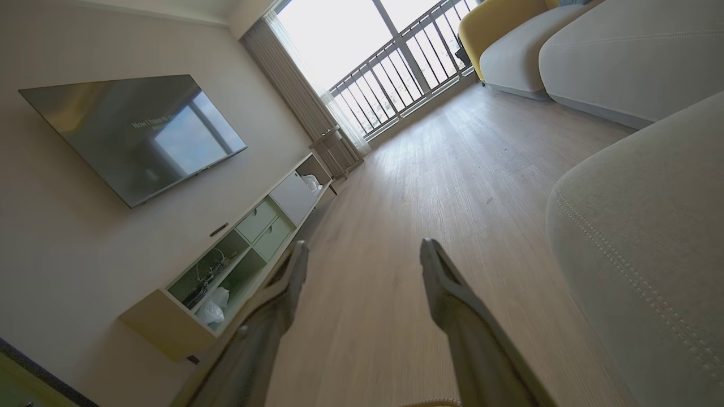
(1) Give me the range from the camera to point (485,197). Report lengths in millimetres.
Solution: ~1143 millimetres.
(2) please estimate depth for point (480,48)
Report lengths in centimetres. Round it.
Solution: ~225 centimetres.
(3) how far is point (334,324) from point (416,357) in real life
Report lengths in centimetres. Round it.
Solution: ~43 centimetres.
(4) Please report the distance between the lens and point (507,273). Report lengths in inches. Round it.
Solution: ~30 inches.
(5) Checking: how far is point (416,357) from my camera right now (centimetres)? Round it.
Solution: ~74 centimetres.
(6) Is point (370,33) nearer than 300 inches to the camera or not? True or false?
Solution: True.
